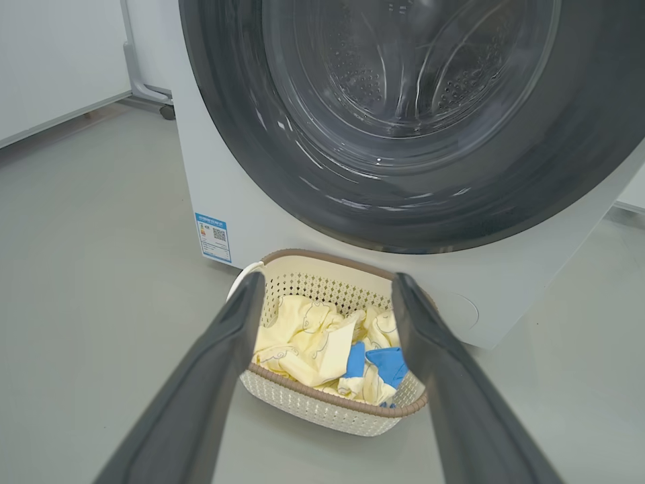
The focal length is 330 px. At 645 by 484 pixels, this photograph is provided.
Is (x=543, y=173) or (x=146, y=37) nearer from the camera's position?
(x=543, y=173)

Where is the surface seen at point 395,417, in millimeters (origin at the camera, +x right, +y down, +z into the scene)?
(83, 200, 379)

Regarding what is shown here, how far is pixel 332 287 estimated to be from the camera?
1.902 feet

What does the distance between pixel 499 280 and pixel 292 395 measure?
327 millimetres

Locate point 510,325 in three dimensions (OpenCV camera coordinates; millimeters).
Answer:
(299, 133, 521)

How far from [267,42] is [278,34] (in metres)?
0.016

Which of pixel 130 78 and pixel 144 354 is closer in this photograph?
pixel 144 354

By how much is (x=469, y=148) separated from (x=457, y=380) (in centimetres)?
37.8

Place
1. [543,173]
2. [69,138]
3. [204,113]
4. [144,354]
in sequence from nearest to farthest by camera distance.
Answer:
[543,173] < [204,113] < [144,354] < [69,138]

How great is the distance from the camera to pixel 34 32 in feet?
2.730

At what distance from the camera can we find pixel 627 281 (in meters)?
0.778

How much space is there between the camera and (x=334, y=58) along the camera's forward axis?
41.6 centimetres

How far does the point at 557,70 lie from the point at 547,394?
0.519 meters

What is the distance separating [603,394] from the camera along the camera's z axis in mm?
559

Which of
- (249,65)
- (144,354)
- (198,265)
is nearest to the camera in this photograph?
(249,65)

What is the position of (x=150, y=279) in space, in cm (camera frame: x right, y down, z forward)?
(-34.2, 7.4, 66.5)

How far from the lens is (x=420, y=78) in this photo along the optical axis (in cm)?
39.1

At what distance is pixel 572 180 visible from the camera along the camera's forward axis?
0.319m

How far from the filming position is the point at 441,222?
1.336ft

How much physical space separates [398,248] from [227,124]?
0.284 metres

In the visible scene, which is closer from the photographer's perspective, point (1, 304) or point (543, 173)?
point (543, 173)

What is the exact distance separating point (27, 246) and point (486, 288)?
90.5 centimetres

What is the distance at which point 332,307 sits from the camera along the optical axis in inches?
23.18
